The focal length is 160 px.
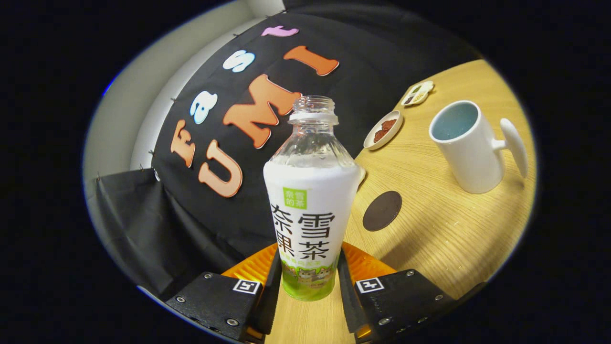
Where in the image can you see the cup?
(470, 148)

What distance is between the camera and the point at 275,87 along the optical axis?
2.056 ft

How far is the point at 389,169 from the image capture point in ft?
1.147

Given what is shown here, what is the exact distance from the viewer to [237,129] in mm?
695

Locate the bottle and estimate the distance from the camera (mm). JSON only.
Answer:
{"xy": [309, 200], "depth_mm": 78}

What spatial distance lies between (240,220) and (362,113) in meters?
0.909

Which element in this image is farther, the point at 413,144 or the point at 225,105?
the point at 225,105

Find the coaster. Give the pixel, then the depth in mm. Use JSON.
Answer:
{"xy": [382, 210], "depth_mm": 264}

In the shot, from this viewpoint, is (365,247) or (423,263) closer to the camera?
(423,263)

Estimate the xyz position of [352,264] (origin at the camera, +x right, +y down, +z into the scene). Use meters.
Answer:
(0.032, 0.073, 0.096)

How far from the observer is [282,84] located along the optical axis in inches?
24.47

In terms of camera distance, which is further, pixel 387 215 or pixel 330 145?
pixel 387 215

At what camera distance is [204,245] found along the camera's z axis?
2.317 feet

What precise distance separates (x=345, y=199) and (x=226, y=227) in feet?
3.239

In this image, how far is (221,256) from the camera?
2.335 feet

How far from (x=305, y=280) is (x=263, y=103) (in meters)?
0.779

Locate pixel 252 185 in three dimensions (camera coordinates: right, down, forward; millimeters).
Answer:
(-290, 44, 755)

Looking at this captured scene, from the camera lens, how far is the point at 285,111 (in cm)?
65.1

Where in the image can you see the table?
(444,229)

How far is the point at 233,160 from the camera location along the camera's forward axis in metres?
0.734

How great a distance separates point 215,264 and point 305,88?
117.6cm
